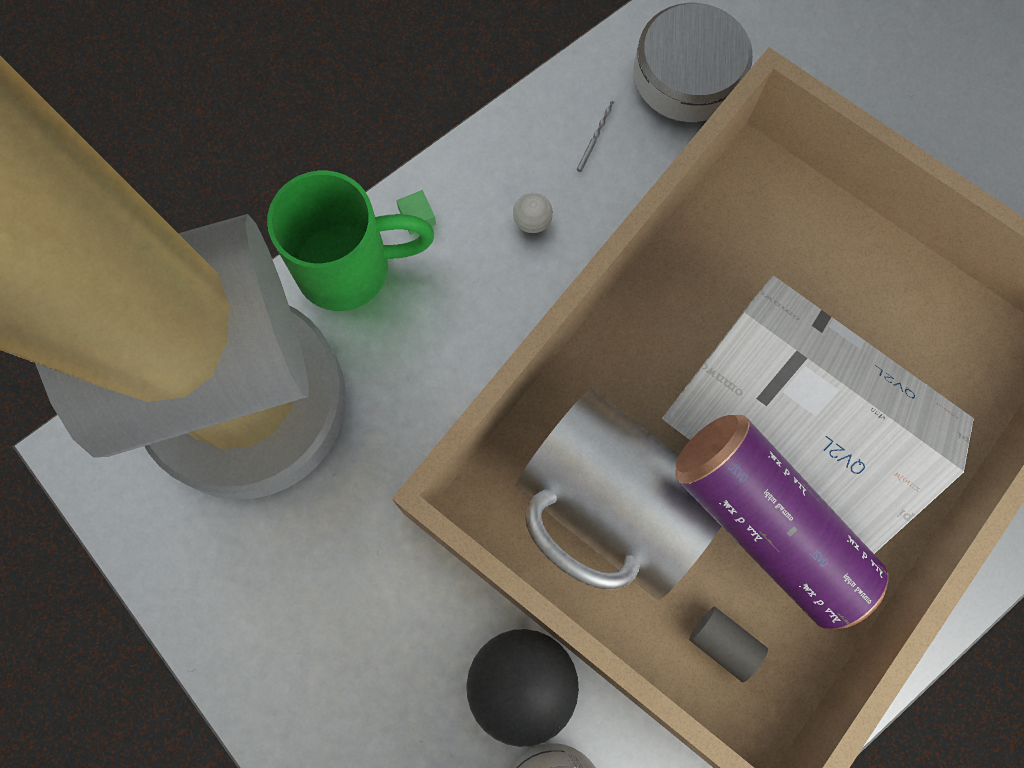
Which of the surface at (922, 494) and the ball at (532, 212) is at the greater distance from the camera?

The ball at (532, 212).

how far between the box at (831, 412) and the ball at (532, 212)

About 25.0 cm.

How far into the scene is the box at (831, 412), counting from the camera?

About 55.9 cm.

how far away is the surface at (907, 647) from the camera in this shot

About 55.5 cm.

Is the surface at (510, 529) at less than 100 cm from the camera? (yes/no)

Yes.

